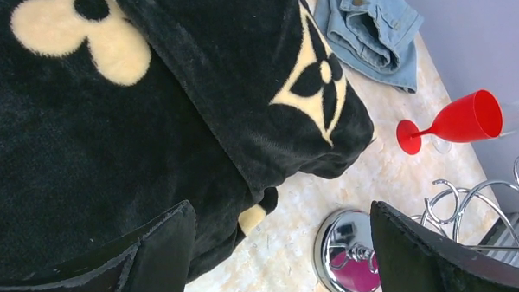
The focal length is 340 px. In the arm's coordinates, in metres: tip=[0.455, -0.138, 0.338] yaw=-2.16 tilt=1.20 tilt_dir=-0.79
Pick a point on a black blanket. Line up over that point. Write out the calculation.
Black blanket: at (164, 81)
Spot straight below the gripper: (167, 245)
Offset right in the picture ≈ -0.046 m
Offset up in the picture ≈ 0.103 m
Picture right, in the arm's axes = (cos(yaw), sin(yaw)) = (cos(-2.16), sin(-2.16)) = (-0.556, -0.831)
Picture up, in the arm's axes = (-sin(yaw), cos(yaw)) = (0.831, -0.556)
Move = offset right × picture right + offset up × picture up = -0.046 × (-0.556, -0.831) + 0.103 × (0.831, -0.556) = (0.111, -0.019) m
Goal = tip + move = (0.455, -0.138) + (0.111, -0.019) = (0.566, -0.157) m
Distance to move = √(0.111² + (-0.019)²) = 0.113 m
Lined up to begin with (within 0.02 m)? 0.113 ≥ 0.02, so no
